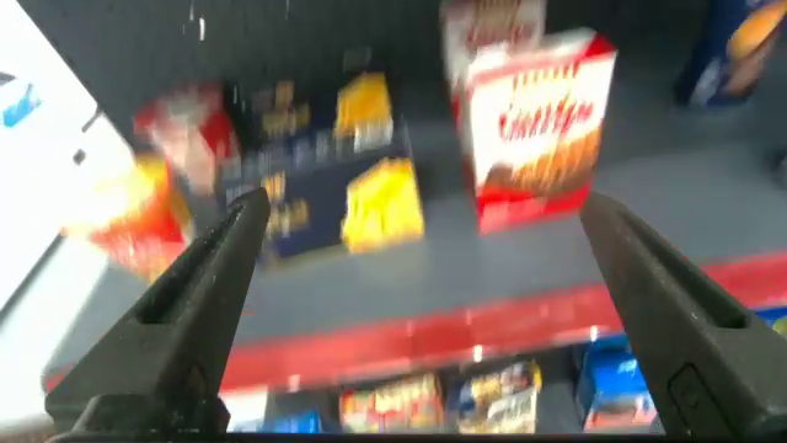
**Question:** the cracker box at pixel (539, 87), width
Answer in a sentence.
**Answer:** Measured across, the cracker box at pixel (539, 87) comes to 3.9 in.

